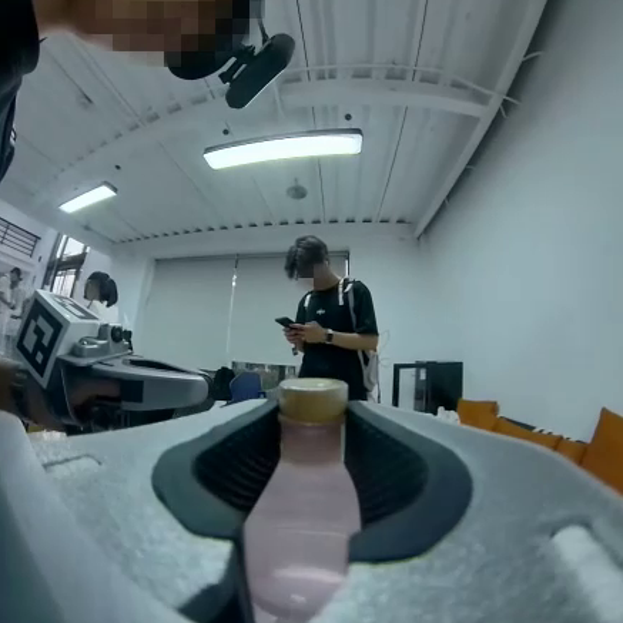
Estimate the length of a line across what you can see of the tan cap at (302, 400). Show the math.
Physical size: about 3.4 cm
Opposite edges: (278, 400), (347, 400)
Size in the image = 347 - 278 = 69 px
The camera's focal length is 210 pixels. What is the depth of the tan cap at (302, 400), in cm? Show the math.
Distance = focal length * physical size / size in the image = 210 * 3.4 / 69 = 10.3 cm
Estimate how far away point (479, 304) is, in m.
1.714
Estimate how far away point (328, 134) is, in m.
1.339
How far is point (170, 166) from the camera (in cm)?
196.7
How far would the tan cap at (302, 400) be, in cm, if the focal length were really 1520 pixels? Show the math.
Distance = focal length * physical size / size in the image = 1520 * 3.4 / 69 = 74.9 cm
